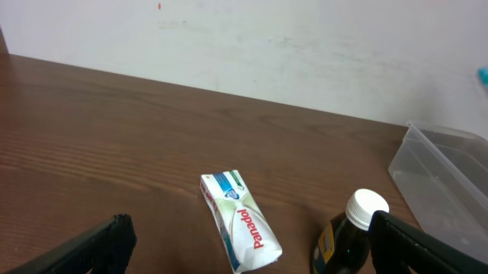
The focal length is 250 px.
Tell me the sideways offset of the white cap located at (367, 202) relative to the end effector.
For the white cap located at (367, 202): 0.102 meters right.

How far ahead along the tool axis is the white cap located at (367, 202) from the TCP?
0.092 meters from the fingertips.

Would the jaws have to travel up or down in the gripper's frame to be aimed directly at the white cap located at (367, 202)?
For pointing at the white cap located at (367, 202), the required vertical shift in the end effector's frame is down.

